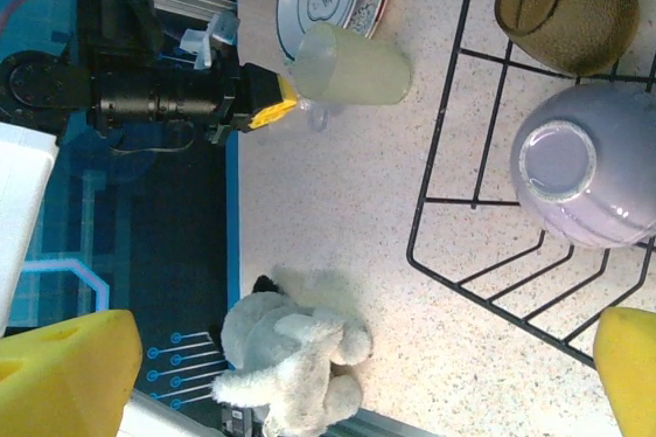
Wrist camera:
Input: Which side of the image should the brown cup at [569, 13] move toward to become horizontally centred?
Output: Left
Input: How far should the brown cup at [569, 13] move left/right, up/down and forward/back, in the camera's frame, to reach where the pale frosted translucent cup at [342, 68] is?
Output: 14.5cm to the left, 0.1cm down, 16.1cm forward
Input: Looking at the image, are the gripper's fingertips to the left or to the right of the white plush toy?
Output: Right
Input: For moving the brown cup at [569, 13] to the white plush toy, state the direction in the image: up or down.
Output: Down
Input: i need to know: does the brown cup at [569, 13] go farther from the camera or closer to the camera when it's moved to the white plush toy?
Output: Farther
